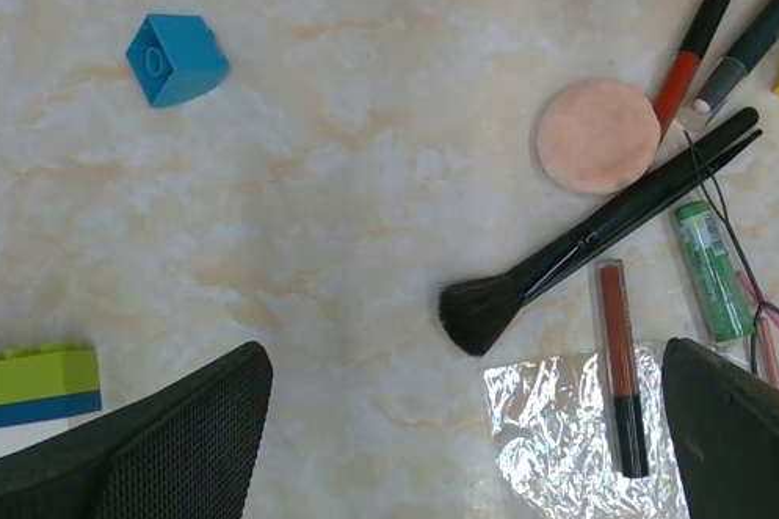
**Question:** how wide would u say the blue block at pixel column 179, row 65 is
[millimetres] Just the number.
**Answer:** 43

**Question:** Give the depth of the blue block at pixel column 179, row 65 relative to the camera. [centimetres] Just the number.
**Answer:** 31.0

